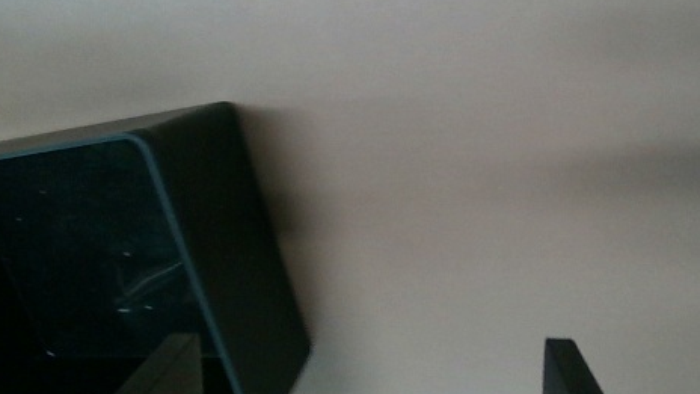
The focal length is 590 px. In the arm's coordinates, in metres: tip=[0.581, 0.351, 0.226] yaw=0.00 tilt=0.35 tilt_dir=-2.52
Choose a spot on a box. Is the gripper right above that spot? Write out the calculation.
Box: at (219, 230)
Spot straight below the gripper: (499, 123)
Gap right in the image: about -0.167 m
Gap up in the image: about -0.062 m
Image right, in the arm's axes = (cos(yaw), sin(yaw)) = (cos(0.00), sin(0.00)) = (1.000, 0.000)
Image up, in the arm's axes = (-sin(yaw), cos(yaw)) = (0.000, 1.000)
Move = gap right * image right + gap up * image up = -0.167 * (1.000, 0.000) + (-0.062) * (0.000, 1.000) = (-0.167, -0.062) m
Goal = tip + move = (0.581, 0.351) + (-0.167, -0.062) = (0.414, 0.289) m
Distance to move = sqrt((-0.167)^2 + (-0.062)^2) = 0.178 m
Lined up (within 0.02 m)? 0.178 >= 0.02, so no
